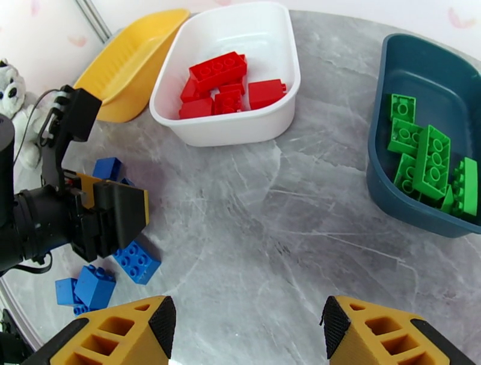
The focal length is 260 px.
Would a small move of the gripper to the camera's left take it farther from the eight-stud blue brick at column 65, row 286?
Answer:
no
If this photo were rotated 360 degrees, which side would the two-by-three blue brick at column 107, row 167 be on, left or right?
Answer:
left
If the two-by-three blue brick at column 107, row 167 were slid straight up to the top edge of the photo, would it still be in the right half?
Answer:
no
